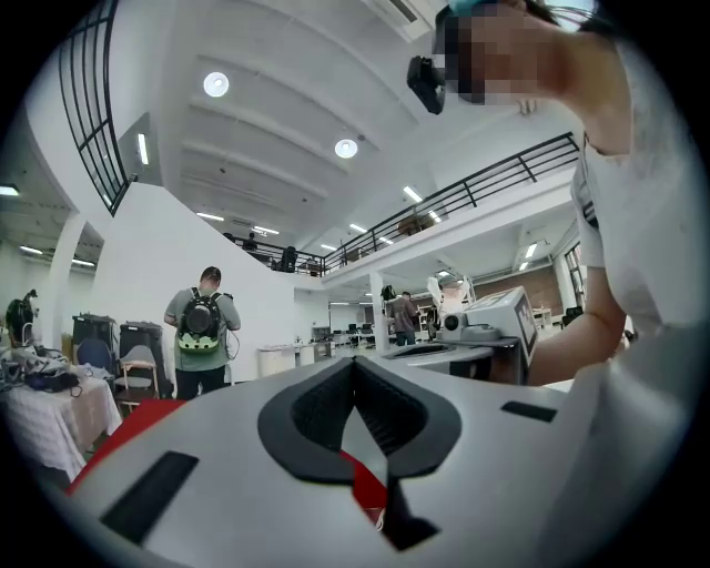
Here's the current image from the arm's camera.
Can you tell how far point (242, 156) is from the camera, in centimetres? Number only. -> 338.6
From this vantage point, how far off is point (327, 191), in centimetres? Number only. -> 502.1
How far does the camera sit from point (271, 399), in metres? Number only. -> 0.060
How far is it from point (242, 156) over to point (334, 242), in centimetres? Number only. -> 413.4
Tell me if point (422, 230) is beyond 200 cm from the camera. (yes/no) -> yes
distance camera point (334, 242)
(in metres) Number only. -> 6.319
